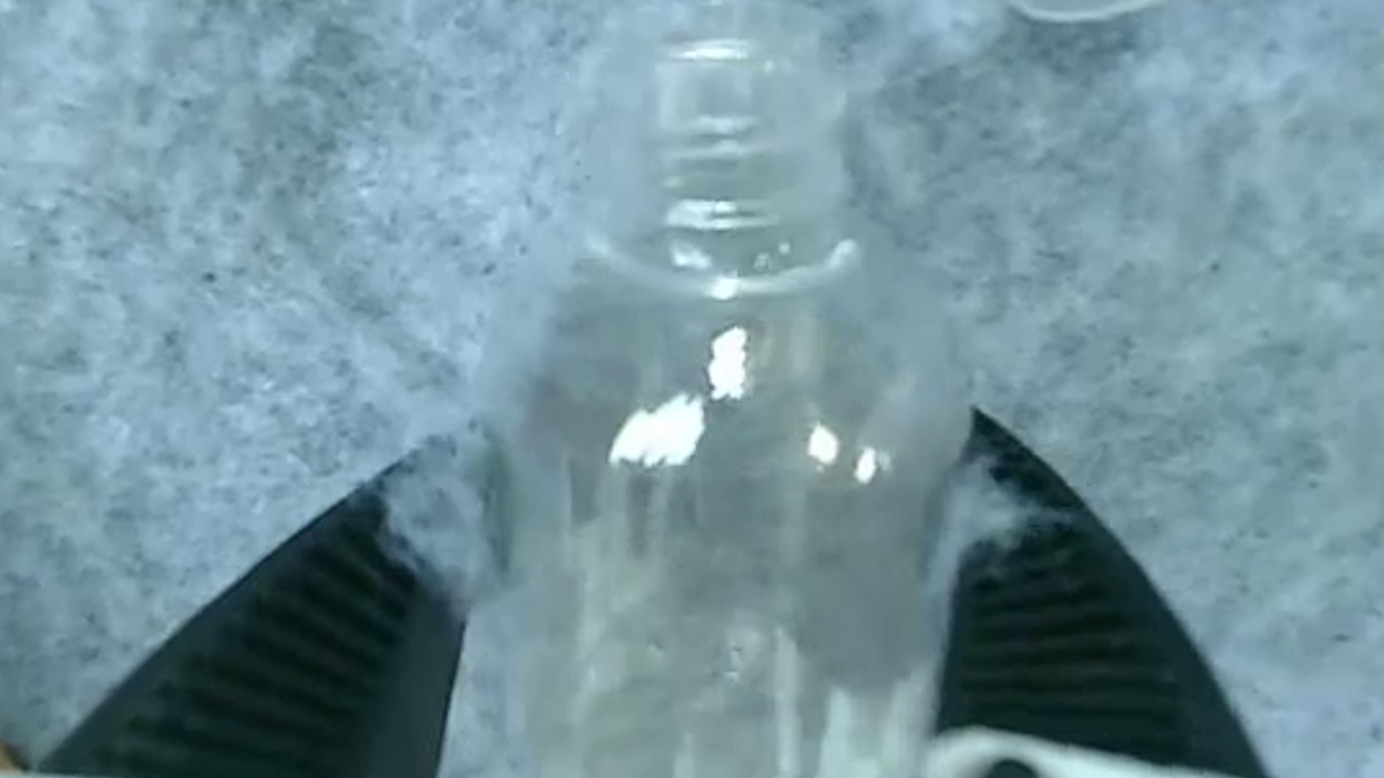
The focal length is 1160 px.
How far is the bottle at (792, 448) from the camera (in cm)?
11.6
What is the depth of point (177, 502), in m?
0.131
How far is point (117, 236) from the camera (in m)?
0.115
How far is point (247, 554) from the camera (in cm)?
13.5
